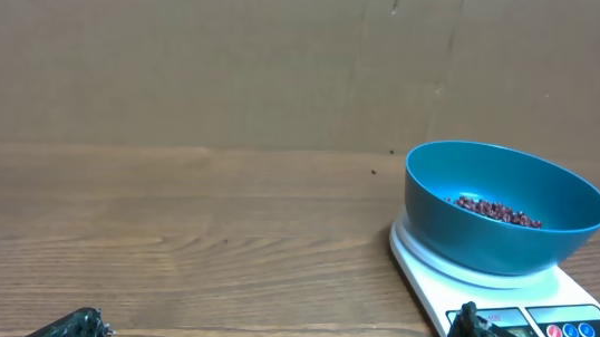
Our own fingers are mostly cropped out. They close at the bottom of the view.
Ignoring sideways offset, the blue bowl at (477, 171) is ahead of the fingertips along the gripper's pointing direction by 12.1 inches.
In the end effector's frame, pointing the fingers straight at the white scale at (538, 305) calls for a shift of 8.6 inches right and 5.6 inches down.
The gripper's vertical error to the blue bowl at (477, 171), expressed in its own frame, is 3.0 inches down.
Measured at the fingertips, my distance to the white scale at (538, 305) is 12.2 inches.
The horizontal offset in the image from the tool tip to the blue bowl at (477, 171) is 8.6 inches right.
